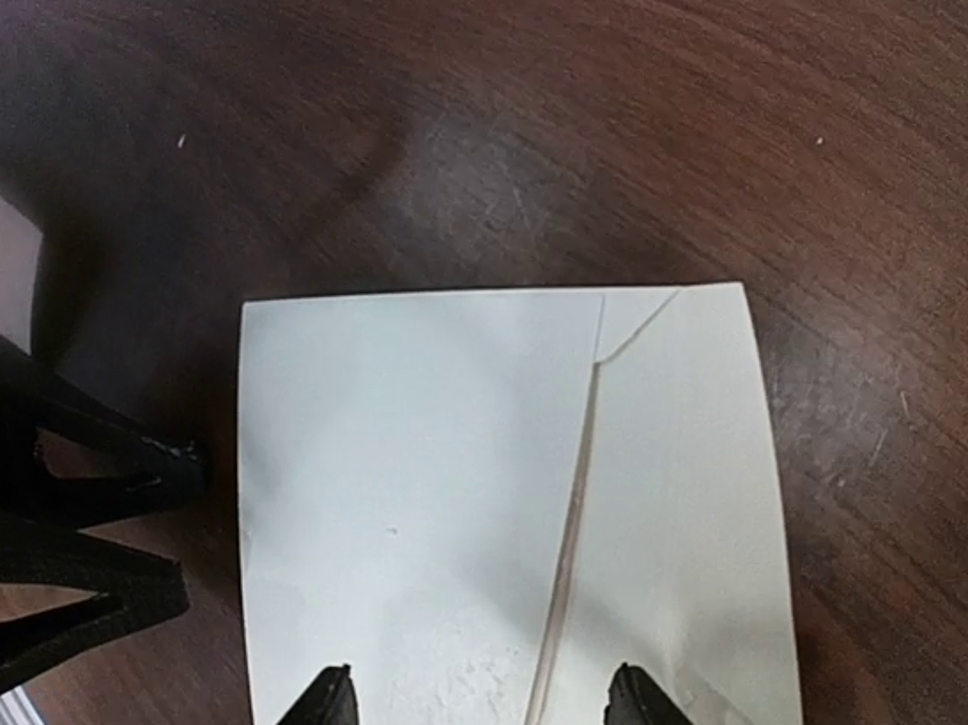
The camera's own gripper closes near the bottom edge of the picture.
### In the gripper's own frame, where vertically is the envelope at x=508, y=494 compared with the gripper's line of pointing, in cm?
Approximately 1.7 centimetres up.

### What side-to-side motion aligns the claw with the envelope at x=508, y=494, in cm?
Best guess: 0.6 centimetres to the right.

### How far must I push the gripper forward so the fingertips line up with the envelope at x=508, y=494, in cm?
Around 3.9 centimetres to go.

